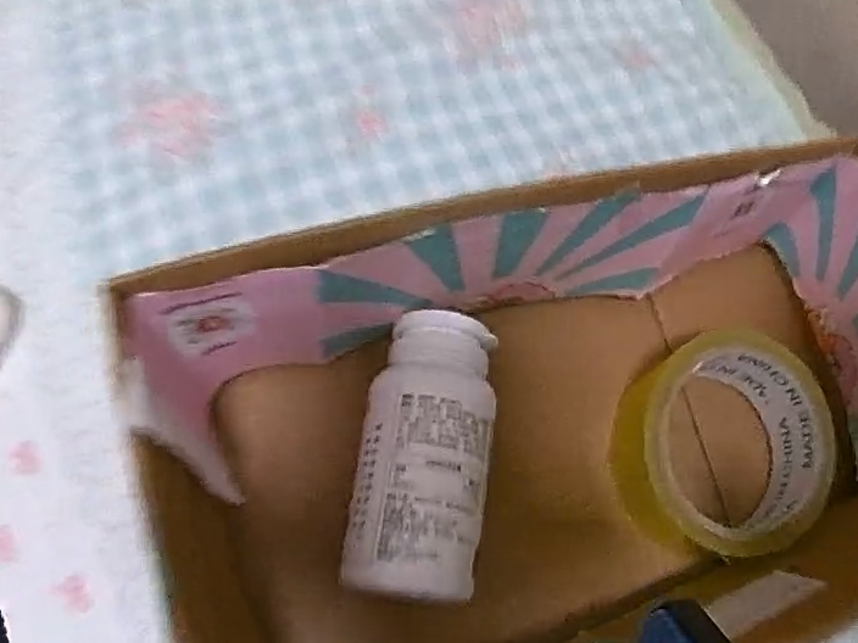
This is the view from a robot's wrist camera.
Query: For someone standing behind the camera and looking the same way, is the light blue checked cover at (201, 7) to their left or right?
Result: Left
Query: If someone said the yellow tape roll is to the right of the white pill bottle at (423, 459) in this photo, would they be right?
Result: Yes
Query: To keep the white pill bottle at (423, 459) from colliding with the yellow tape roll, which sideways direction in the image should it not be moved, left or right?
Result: Right
